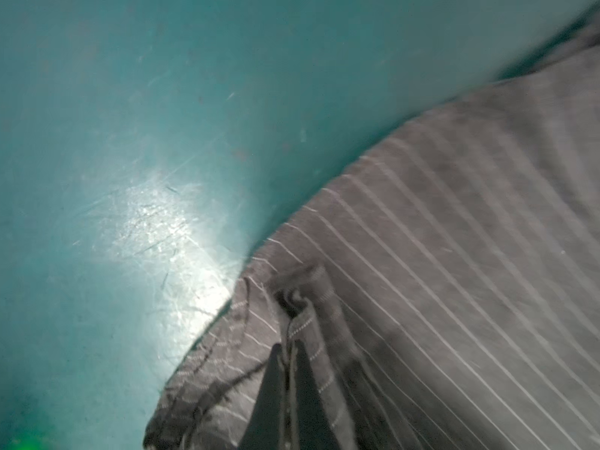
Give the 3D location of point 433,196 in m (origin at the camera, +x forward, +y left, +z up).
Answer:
(0.132, -0.067, 0.014)

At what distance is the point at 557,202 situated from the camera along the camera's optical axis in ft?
0.437

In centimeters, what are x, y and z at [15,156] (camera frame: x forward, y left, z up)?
(11.5, 14.0, 3.1)

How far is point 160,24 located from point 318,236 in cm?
11.9

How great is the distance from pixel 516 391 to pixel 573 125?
131 millimetres

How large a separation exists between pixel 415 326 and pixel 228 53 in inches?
6.29

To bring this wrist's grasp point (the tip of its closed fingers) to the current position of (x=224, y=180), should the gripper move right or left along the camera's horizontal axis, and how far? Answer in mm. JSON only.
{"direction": "left", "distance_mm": 32}

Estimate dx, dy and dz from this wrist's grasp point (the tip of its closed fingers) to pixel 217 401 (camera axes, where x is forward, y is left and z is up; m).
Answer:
(0.044, 0.040, -0.042)

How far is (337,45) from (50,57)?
5.23 inches

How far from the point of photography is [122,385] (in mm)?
142

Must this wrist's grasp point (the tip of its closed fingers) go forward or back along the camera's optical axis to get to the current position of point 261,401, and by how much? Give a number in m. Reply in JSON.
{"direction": "back", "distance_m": 0.025}

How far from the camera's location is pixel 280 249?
127 millimetres

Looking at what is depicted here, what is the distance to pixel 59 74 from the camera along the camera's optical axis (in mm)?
110

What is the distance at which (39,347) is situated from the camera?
0.134 metres

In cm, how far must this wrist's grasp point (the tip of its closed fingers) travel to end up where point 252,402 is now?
6.3

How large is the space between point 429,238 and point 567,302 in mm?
81

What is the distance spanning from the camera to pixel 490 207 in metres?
0.133

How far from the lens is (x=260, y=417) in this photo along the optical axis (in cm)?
6.5

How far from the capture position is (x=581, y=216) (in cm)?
13.5

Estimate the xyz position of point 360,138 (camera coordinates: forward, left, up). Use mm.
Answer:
(127, -30, 40)

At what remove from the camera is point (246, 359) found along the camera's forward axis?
0.134m

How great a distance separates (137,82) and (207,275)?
0.310 feet
